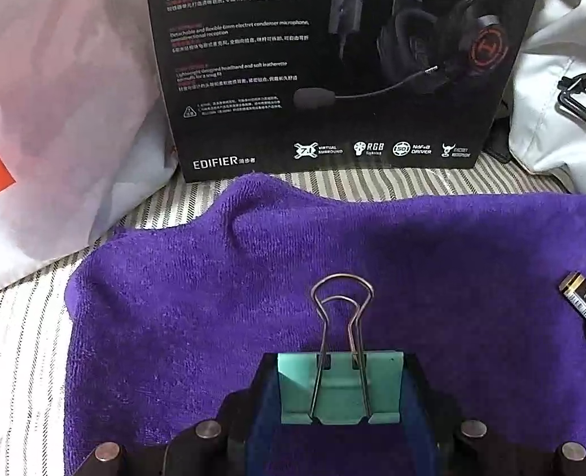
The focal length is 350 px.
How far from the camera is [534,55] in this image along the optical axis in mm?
177

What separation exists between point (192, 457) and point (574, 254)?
0.23 meters

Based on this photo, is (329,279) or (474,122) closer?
(329,279)

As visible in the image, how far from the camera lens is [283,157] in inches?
8.56

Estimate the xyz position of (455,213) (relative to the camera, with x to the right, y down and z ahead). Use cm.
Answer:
(8.0, -1.4, 15.8)

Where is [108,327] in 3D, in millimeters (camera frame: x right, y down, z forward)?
(-80, 36, 130)

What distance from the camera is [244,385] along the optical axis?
0.13 m

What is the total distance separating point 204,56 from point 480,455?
0.20m

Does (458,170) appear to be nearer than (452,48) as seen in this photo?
No

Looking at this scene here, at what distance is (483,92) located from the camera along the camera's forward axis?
7.25 inches

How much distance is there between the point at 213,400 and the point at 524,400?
141mm

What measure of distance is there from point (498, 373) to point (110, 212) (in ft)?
0.74

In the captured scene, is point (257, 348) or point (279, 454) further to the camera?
point (257, 348)

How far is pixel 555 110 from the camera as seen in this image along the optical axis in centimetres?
17.8

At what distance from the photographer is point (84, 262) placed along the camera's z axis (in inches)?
5.55

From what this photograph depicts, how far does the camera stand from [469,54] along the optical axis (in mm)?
164

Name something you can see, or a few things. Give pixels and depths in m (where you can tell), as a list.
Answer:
- black Edifier headset box (339, 24): 0.152 m
- teal binder clip (339, 385): 0.105 m
- white Miniso bag (6, 109)
- purple towel (345, 244): 0.157 m

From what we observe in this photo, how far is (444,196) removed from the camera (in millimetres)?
160
